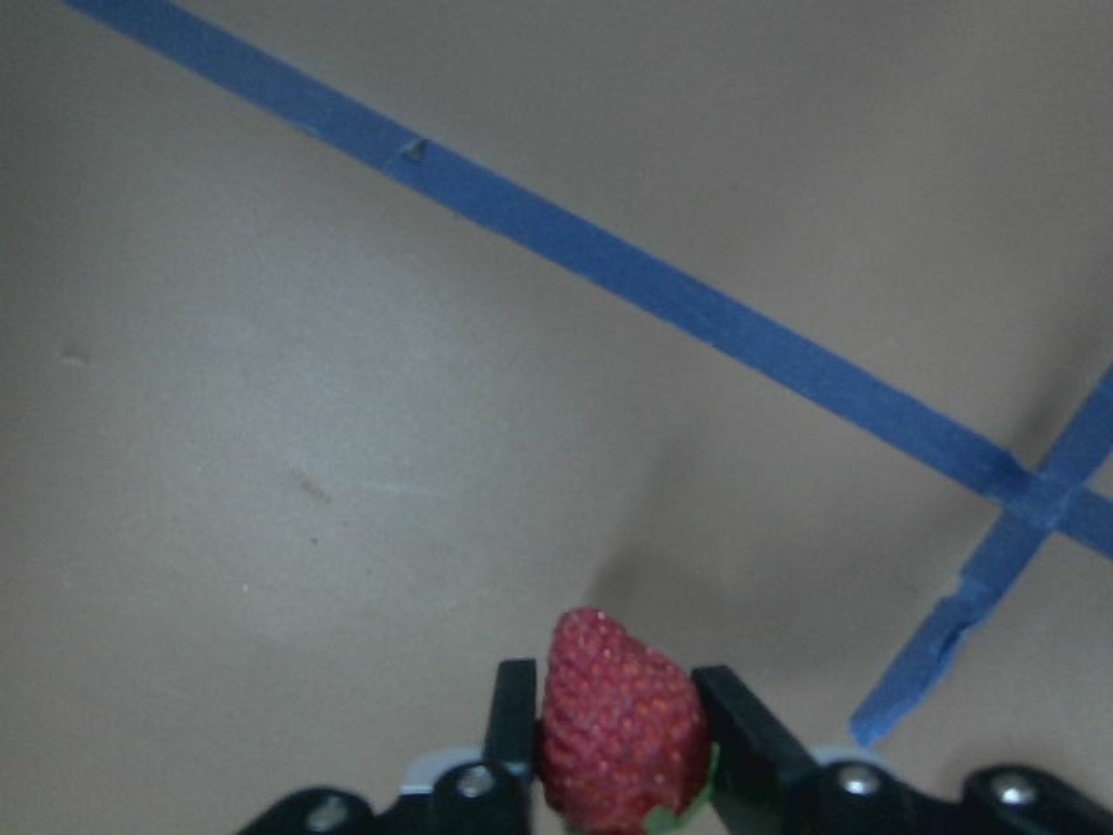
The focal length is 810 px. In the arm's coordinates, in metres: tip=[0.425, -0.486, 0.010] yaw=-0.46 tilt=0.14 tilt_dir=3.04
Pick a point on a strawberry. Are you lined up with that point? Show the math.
Strawberry: pixel (623, 726)
Going straight down, the gripper lands at: (624, 678)
Error right in the picture ~ 0.003 m
Error up in the picture ~ 0.016 m, ignoring height (the point only appears below the landing spot because of the viewpoint)
Picture right, in the arm's axes = (cos(yaw), sin(yaw)) = (cos(-0.46), sin(-0.46)) = (0.896, -0.444)
Picture up, in the arm's axes = (-sin(yaw), cos(yaw)) = (0.444, 0.896)
Move = error right * picture right + error up * picture up = 0.003 * (0.896, -0.444) + 0.016 * (0.444, 0.896) = (0.010, 0.013) m
Goal = tip + move = (0.425, -0.486) + (0.010, 0.013) = (0.435, -0.473) m
Length of the move = sqrt(0.010**2 + 0.013**2) = 0.016 m
Lined up (within 0.02 m)? 0.016 < 0.02, so yes
